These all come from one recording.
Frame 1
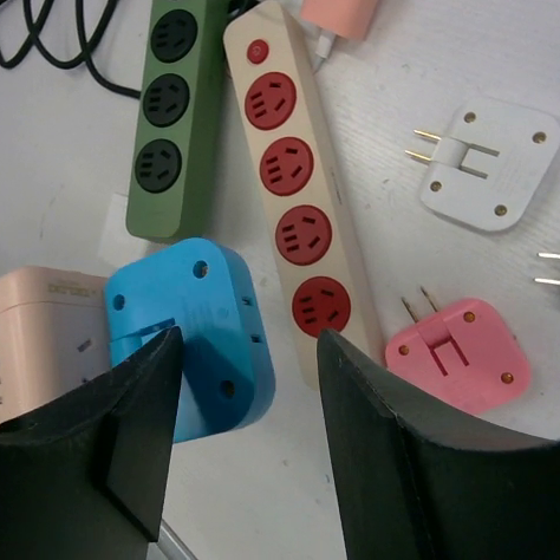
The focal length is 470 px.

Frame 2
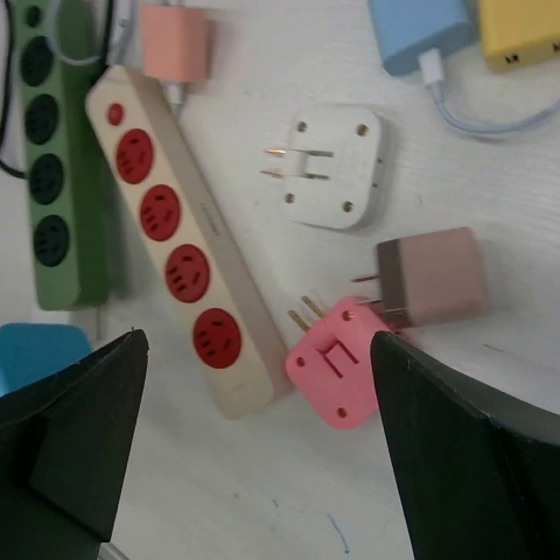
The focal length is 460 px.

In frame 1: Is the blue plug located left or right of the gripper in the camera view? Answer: left
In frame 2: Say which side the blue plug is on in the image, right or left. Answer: right
